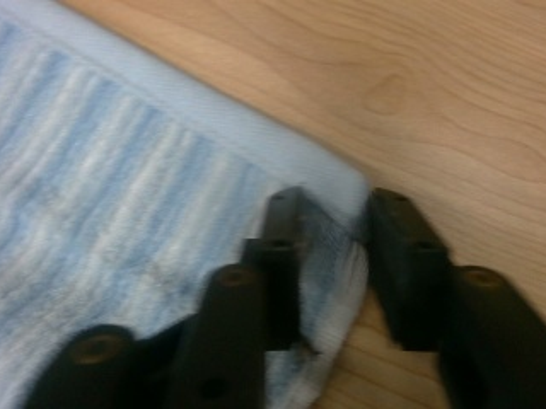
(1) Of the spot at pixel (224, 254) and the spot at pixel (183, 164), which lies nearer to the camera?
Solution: the spot at pixel (224, 254)
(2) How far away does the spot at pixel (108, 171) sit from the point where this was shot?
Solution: 0.121 m
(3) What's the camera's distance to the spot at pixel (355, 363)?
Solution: 0.109 m
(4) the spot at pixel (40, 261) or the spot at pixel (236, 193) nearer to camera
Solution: the spot at pixel (236, 193)
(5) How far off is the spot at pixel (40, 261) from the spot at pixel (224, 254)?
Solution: 0.065 m
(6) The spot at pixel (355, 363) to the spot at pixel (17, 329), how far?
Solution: 0.104 m
